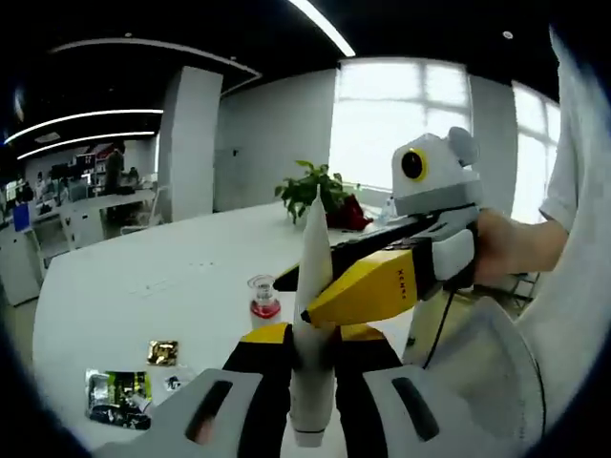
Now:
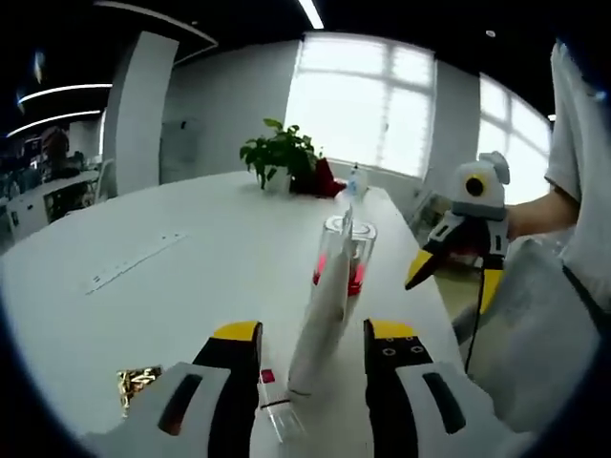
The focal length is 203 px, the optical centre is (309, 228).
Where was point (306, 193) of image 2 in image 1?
[335, 227]
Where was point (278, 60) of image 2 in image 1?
[318, 90]
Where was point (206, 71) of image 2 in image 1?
[252, 101]
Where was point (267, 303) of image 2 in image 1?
hidden
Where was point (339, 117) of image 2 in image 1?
[380, 145]
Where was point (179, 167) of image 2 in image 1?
[232, 192]
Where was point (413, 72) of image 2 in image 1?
[448, 91]
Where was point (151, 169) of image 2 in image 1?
[206, 194]
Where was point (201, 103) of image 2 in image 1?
[250, 133]
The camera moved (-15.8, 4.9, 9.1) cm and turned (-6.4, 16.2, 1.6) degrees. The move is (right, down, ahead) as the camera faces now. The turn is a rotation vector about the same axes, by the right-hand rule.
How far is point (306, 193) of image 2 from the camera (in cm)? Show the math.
In image 1: (335, 227)
Lens distortion: small
With the camera's turn undone = (335, 227) rotated by (6.4, -16.2, -1.6) degrees = (277, 204)
Parallax in x = 277 − 306 = -29 px
Pixels from centre = 277 − 309 = -32 px
Depth = (focal length × move right − pixels from centre × move ahead) ÷ parallax = (203 × (-15.8) − (-32) × 9.1) ÷ (-29) = (-3207.4 − (-291.2)) ÷ (-29) = -2916.2 ÷ (-29) = 100.6 cm
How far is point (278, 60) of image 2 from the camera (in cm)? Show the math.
In image 1: (318, 90)
Lens distortion: too large to triangulate
Depth ≈ 195.2 cm
